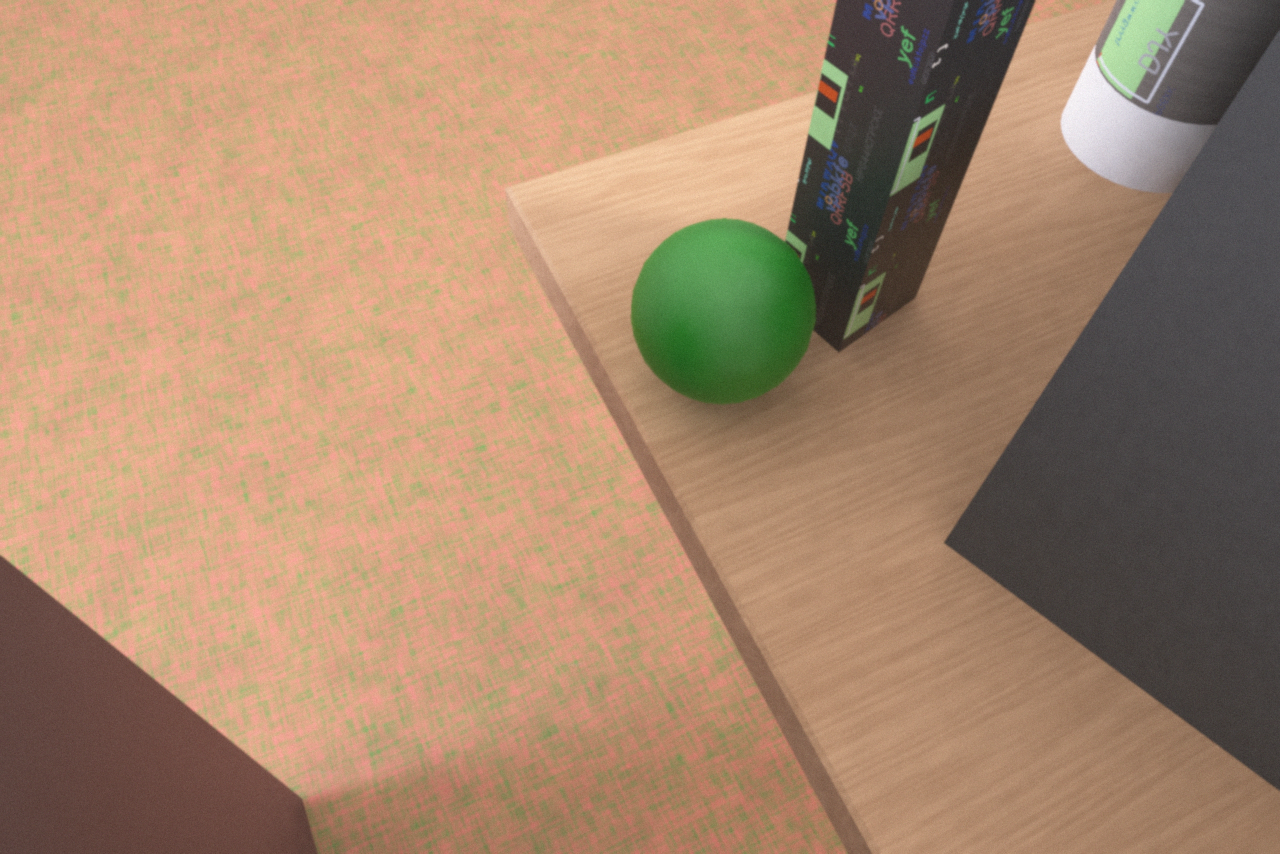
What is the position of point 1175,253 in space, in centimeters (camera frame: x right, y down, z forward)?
(12.0, -3.9, 22.3)

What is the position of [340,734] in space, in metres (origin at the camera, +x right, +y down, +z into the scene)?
(-0.319, 0.328, 1.058)

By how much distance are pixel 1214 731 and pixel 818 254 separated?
0.693ft

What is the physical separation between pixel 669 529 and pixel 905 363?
808 millimetres

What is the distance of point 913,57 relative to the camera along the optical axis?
291mm

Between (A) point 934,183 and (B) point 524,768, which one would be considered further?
(B) point 524,768

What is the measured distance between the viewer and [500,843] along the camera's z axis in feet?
3.295

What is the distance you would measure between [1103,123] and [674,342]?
0.248 meters

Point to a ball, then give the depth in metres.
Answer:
(723,311), 0.339 metres

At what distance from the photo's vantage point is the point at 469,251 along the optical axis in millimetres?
1423

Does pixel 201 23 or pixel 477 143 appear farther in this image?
pixel 201 23

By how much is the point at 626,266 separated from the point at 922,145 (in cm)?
14.7

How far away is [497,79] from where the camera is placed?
63.83 inches

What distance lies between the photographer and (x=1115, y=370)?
0.840ft

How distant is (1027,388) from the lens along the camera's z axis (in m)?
0.400

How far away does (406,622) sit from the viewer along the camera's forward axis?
112.6 centimetres

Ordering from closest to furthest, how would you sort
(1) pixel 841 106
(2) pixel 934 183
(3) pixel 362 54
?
(1) pixel 841 106 < (2) pixel 934 183 < (3) pixel 362 54

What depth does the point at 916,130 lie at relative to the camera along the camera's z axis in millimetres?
310
